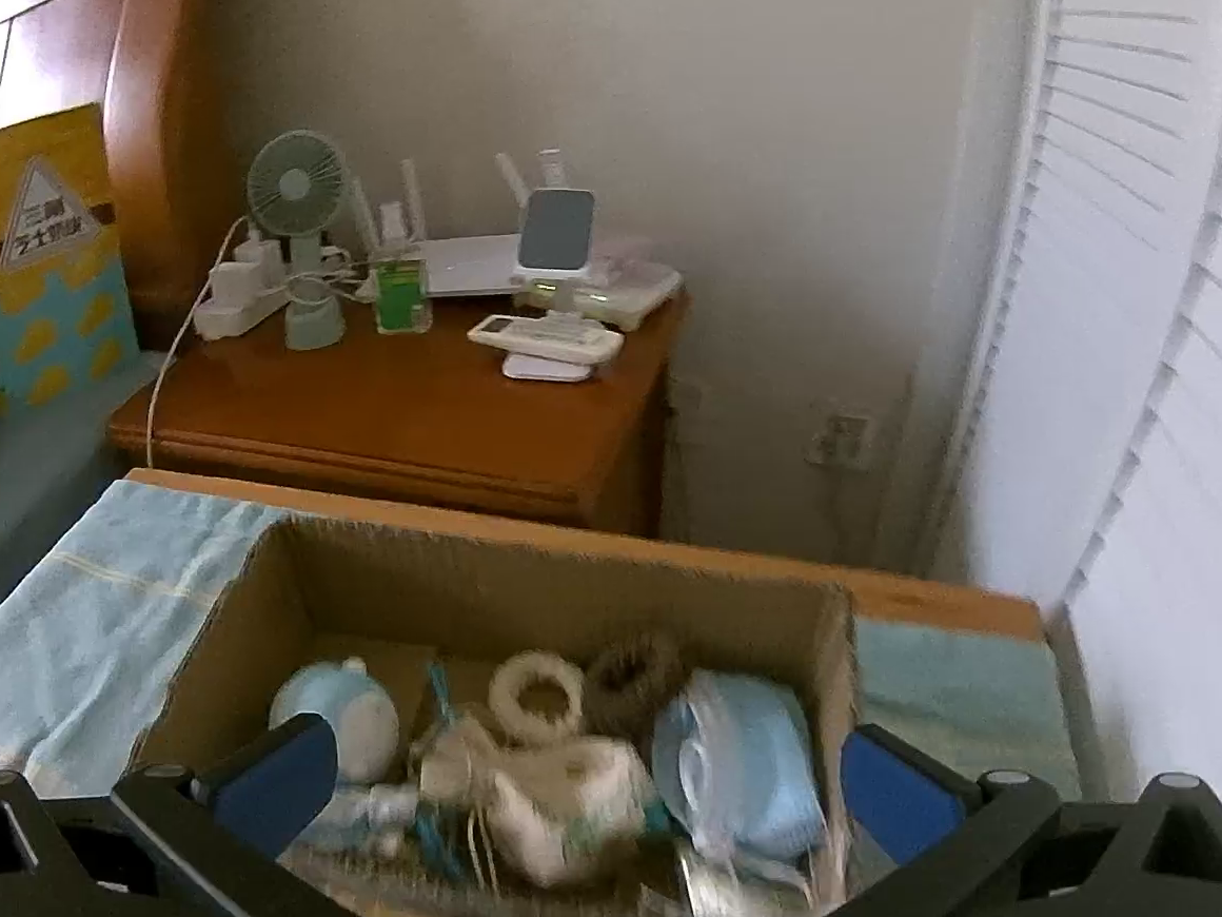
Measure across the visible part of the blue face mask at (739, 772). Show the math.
Physical size ≈ 5.3 cm
Edge pixels: (656, 787), (811, 760)
Size in pixels = √((811 - 656)² + (787 - 760)²) = 157 px
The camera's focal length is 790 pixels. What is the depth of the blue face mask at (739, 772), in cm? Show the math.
Depth = focal length × physical size / size in pixels = 790 × 5.3 / 157 = 26.7 cm
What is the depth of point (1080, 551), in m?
0.363
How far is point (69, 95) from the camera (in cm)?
67.6
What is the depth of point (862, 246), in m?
0.766
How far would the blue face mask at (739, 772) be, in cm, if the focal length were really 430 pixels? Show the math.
Depth = focal length × physical size / size in pixels = 430 × 5.3 / 157 = 14.5 cm
